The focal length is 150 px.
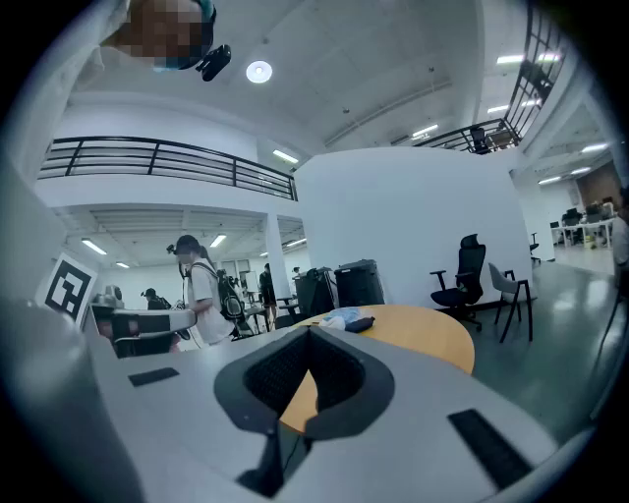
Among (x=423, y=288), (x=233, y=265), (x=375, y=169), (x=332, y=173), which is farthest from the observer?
(x=233, y=265)

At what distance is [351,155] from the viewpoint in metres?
2.536

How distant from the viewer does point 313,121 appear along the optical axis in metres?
4.060

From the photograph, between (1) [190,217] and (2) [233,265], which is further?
(2) [233,265]

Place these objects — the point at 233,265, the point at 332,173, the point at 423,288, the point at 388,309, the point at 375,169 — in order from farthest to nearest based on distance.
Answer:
the point at 233,265 > the point at 332,173 > the point at 375,169 > the point at 423,288 > the point at 388,309

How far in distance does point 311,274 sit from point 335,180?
195.2 centimetres

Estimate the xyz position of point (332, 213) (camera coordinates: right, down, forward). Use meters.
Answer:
(0.372, -0.749, 2.861)

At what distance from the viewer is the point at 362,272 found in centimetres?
187.2

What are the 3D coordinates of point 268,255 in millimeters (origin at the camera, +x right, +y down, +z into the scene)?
(-852, 83, 2737)

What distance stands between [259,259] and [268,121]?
469.0cm

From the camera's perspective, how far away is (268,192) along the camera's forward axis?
10.194ft

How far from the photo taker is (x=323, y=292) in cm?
237.8

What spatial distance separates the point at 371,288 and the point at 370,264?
315 millimetres

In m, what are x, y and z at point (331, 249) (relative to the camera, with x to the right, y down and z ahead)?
(0.353, -0.050, 2.912)

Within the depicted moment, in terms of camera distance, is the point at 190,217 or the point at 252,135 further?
the point at 252,135

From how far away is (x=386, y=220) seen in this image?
2245mm

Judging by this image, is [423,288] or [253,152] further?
[253,152]

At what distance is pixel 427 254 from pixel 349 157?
2227mm

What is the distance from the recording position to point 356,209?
255.4 centimetres

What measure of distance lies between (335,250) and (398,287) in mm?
1314

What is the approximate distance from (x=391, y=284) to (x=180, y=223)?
4.025 m

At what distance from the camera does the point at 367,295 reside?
5.980ft

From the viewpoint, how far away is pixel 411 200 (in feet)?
6.546
